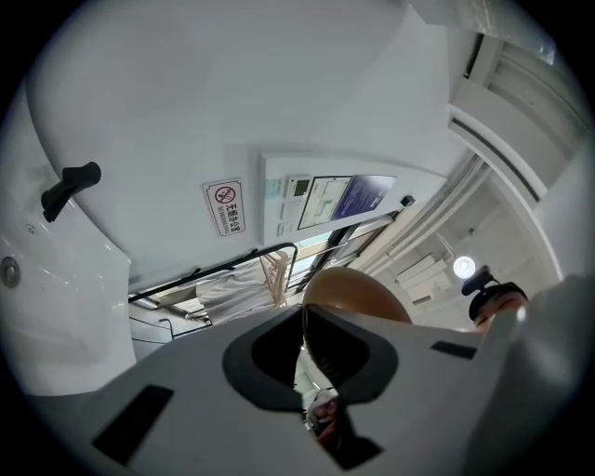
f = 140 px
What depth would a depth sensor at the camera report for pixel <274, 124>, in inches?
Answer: I'd say 12.0 inches.
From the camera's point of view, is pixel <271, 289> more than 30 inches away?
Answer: yep
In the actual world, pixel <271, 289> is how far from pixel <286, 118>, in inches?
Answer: Straight line: 36.4 inches.
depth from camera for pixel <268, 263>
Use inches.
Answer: Around 37.1 inches.
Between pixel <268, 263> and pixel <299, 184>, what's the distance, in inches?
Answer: Just about 25.1 inches.
